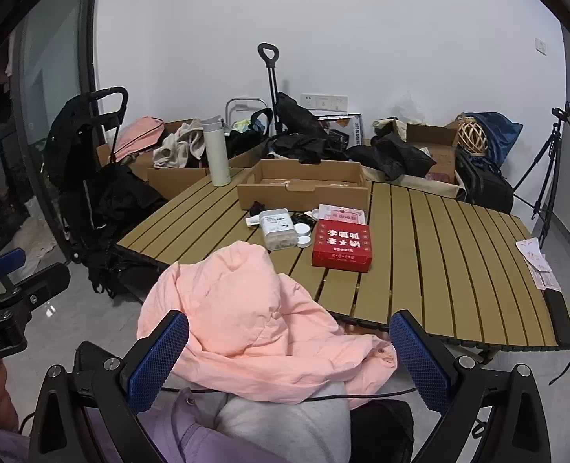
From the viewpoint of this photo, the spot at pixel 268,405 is 222 millimetres away.
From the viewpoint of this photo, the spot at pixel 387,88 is 955 millimetres away.
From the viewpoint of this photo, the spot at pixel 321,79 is 1059 millimetres away.
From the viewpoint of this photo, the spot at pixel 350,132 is 1080 millimetres away.
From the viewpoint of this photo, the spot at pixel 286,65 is 1071 millimetres away.
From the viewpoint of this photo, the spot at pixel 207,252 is 472 millimetres away.
